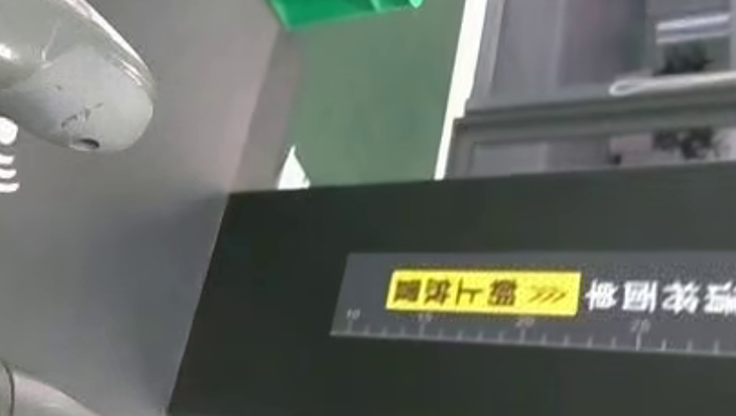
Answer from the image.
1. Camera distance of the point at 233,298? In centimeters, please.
About 39.4 centimeters.
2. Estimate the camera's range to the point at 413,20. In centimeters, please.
76.1 centimeters from the camera.
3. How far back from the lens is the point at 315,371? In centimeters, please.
About 35.7 centimeters.
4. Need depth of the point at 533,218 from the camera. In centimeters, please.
It's 36.1 centimeters away.
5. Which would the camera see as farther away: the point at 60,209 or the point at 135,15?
Probably the point at 135,15.
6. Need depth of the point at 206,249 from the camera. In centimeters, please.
I'd estimate 41.0 centimeters.
